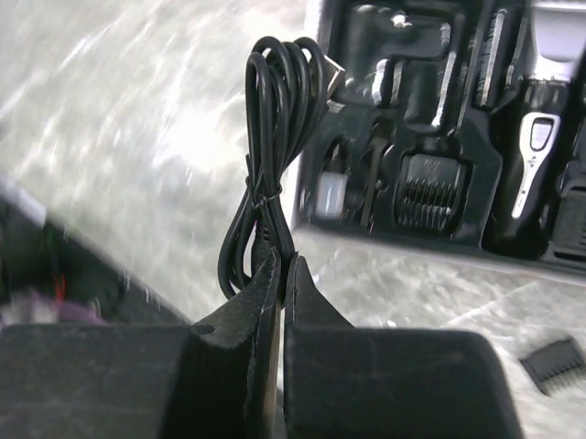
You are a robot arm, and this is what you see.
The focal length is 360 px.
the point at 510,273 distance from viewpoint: 0.320 m
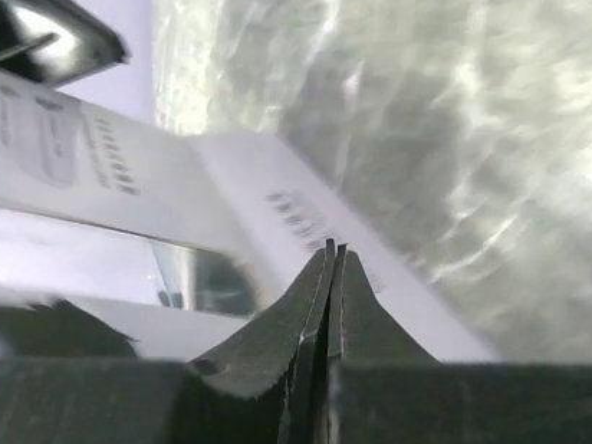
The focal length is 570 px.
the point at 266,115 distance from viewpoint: 0.398 m
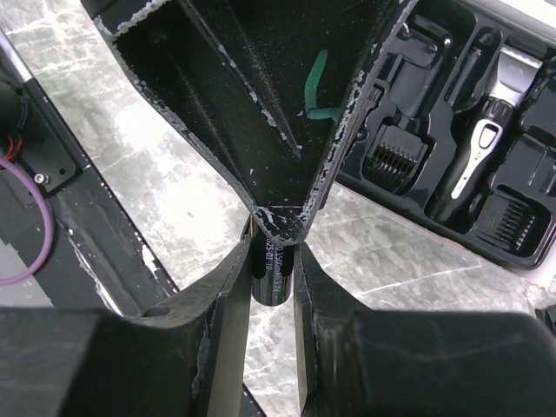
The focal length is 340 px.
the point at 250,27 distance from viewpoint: 0.082 m
